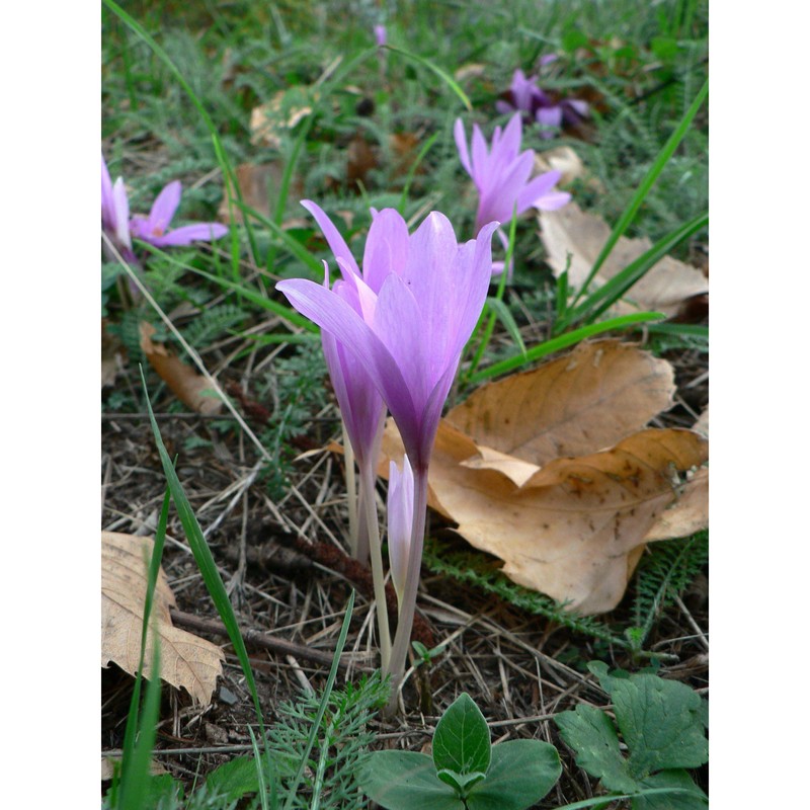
Q: open gripper how much for the purple colchicum flower located at (406, 343) in cm? Digits only.
A: 5.0
Q: Is the white flower tube the larger one, or is the purple colchicum flower located at (406, 343)?
A: purple colchicum flower
Q: Check the length of the green grass blade located at (205, 559). (Unit: cm) Digits only.
A: 9.7
